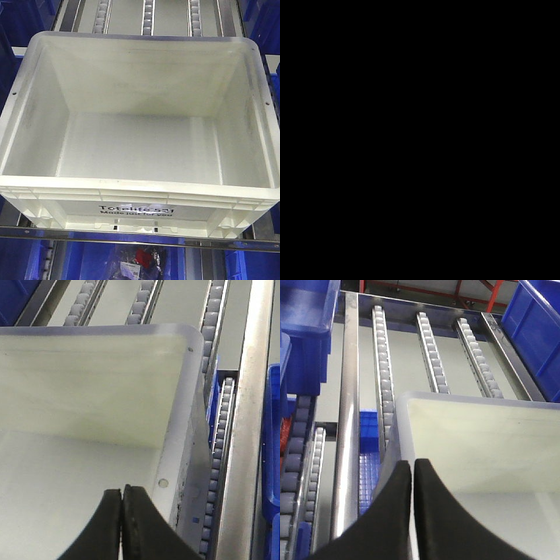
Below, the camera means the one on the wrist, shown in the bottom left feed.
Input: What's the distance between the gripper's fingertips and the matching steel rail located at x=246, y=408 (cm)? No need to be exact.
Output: 37
